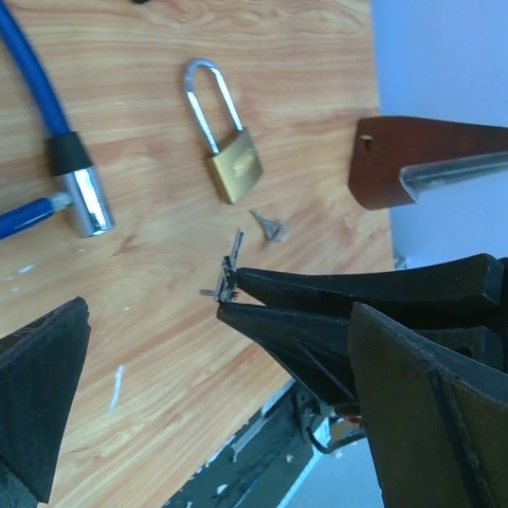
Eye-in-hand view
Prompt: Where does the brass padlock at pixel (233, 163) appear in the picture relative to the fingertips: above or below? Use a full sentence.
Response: The brass padlock at pixel (233, 163) appears above the fingertips in the picture.

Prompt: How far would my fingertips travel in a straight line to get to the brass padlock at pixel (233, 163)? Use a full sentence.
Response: The distance from the fingertips to the brass padlock at pixel (233, 163) is 25.3 centimetres.

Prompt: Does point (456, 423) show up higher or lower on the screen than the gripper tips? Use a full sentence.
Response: Point (456, 423) is lower in the 2D image.

